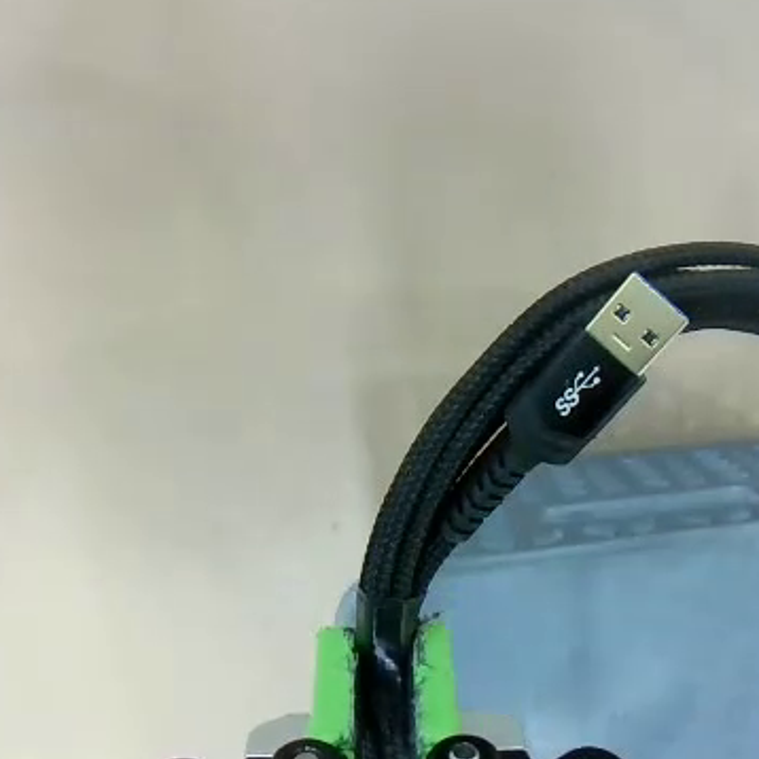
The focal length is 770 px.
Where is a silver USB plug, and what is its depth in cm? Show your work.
Location: (632, 327)
Endpoints: (609, 300), (663, 349)
Span in pixels = sqrt((663 - 609)**2 + (349 - 300)**2) = 73 px
True span ~ 1.1 cm
Distance = focal length * true span / span in pixels = 770 * 1.1 / 73 = 11.6 cm
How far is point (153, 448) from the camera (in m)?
0.355
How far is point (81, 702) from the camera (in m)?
0.401
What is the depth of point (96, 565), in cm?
37.5
